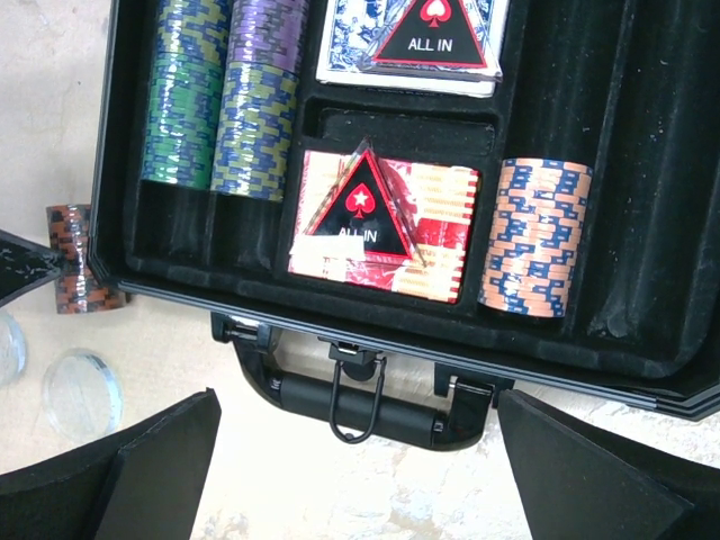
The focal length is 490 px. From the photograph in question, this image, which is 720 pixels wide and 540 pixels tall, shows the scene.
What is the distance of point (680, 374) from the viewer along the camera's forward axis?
0.202m

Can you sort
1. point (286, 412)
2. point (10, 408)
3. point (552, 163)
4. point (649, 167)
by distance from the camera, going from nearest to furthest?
point (552, 163) < point (649, 167) < point (286, 412) < point (10, 408)

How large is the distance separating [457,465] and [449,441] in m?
0.030

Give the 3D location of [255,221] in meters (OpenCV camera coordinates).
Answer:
(-0.060, -0.028, 0.285)

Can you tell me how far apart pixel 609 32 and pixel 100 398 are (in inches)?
14.57

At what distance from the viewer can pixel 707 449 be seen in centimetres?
23.6

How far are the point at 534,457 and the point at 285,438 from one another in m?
0.215

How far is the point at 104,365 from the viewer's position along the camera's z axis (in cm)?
33.9

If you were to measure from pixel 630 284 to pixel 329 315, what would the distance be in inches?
5.80

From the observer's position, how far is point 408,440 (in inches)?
10.23

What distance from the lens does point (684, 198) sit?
0.712 ft

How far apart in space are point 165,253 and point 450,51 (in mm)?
197

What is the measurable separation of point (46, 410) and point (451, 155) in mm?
332

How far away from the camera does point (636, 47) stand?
220 millimetres

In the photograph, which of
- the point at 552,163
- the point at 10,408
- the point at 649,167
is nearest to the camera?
the point at 552,163

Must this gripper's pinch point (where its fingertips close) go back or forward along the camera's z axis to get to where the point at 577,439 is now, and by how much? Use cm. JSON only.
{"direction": "back", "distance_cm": 5.2}

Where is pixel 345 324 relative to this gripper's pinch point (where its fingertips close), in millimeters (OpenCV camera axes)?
(-6, -11, 92)

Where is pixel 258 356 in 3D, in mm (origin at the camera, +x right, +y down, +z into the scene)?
(-56, 47, 269)

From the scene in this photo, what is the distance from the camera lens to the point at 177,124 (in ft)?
0.858

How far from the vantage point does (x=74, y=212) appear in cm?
29.5

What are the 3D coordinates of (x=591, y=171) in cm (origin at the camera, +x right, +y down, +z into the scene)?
(10.1, -4.3, 21.2)

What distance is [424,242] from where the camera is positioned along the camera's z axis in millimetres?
242

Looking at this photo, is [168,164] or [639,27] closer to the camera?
[639,27]

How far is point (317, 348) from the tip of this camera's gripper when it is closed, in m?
0.147

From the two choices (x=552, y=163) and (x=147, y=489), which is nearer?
(x=147, y=489)

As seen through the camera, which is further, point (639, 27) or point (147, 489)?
point (639, 27)

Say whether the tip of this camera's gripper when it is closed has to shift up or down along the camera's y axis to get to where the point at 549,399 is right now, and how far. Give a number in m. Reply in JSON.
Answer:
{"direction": "down", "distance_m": 0.031}
